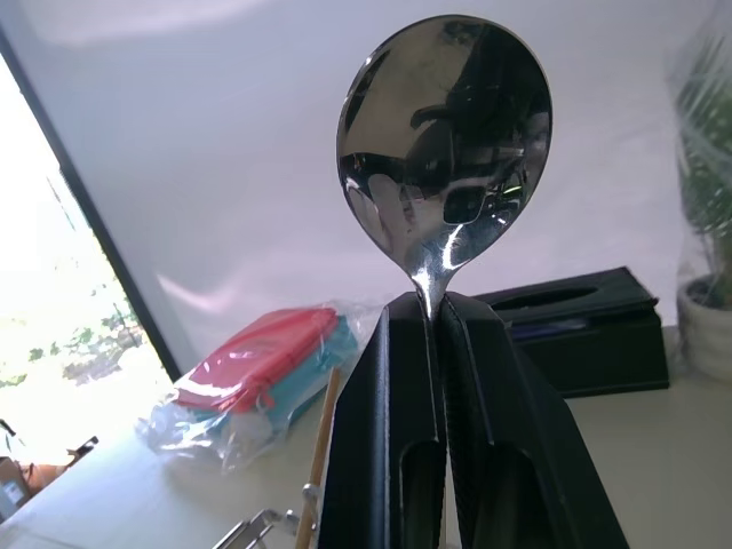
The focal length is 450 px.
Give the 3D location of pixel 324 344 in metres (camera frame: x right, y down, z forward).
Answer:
(-0.056, 0.102, 0.650)

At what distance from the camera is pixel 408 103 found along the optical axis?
10.0 cm

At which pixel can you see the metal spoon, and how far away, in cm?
[446,142], 9.9 cm

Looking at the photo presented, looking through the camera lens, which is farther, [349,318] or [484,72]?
[349,318]

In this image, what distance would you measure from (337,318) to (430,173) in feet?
1.966

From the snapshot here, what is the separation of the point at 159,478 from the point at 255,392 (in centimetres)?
17.1

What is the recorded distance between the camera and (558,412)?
0.065 m

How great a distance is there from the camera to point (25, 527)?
586 mm

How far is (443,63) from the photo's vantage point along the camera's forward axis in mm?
99

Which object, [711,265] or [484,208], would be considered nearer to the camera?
[484,208]

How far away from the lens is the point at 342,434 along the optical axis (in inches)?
2.47

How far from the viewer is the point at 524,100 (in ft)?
0.321

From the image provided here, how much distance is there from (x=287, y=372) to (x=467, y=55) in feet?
1.782

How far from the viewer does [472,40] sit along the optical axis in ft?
0.319

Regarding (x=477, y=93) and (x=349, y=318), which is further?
(x=349, y=318)

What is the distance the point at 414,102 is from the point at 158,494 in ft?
1.942

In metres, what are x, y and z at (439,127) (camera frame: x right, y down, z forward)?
(0.017, -0.032, 0.099)

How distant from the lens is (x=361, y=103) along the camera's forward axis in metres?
0.103
